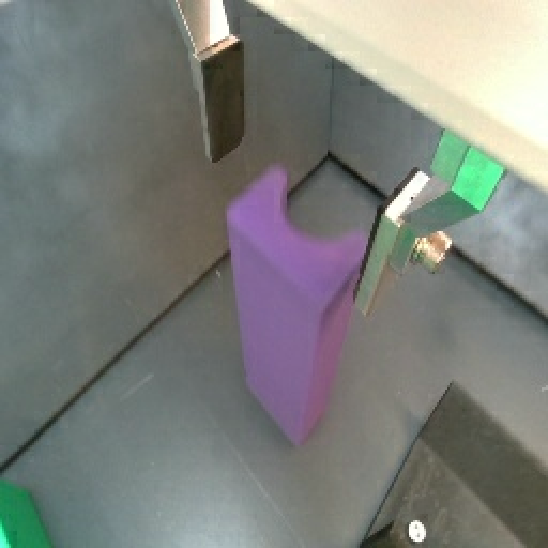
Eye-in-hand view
the point at (x=236, y=93) depth = 154 mm.
Euclidean distance the point at (x=313, y=82) to the point at (x=101, y=501) = 362 mm.
sensor-to-point at (x=499, y=26) distance = 61 mm.
deeper object, the point at (x=527, y=409) vs the point at (x=313, y=82) = The point at (x=313, y=82).
depth margin the point at (x=382, y=461) over the point at (x=242, y=253) = 86 mm.
estimated depth of the point at (x=101, y=501) = 238 mm.
